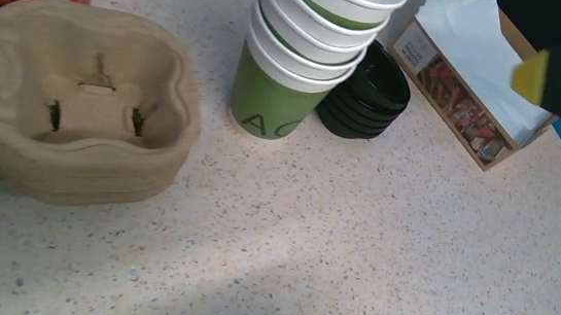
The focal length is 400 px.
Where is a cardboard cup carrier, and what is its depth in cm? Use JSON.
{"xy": [94, 123], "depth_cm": 24.8}
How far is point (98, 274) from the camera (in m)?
0.267
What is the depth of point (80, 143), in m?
0.203
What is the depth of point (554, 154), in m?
0.611
